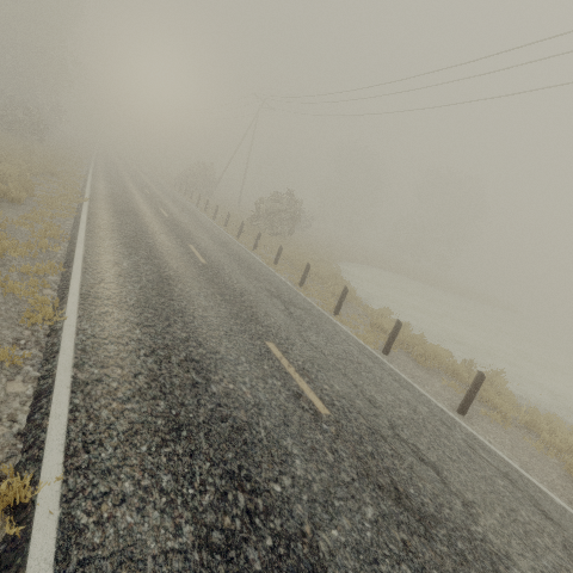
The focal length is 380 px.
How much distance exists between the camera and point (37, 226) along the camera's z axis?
10088 mm

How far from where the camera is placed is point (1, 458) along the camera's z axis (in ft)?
10.8

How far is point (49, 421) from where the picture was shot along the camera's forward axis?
3.74 m

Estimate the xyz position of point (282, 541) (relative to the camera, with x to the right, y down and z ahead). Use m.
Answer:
(-0.05, 2.26, 3.44)

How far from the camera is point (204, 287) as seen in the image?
31.5 ft

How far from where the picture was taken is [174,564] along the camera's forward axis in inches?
114

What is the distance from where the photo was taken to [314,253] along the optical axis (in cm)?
2648

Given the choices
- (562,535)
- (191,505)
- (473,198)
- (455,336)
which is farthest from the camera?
(473,198)

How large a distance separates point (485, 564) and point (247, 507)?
8.53 feet

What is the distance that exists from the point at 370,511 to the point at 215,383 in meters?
2.50

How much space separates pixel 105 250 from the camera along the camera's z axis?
9687 millimetres

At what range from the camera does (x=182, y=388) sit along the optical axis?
16.6 feet

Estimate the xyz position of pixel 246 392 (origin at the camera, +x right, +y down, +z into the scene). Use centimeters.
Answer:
(-60, 154, 556)

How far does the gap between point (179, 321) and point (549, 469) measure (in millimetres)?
7641

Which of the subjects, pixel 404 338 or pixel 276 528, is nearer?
pixel 276 528

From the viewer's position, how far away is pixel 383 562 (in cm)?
366

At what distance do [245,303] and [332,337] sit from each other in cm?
237

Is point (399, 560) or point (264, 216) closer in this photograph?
point (399, 560)

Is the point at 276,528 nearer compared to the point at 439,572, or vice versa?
the point at 276,528

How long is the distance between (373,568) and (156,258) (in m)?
8.92

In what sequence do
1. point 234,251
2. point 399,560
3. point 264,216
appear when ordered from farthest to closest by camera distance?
point 264,216 > point 234,251 > point 399,560
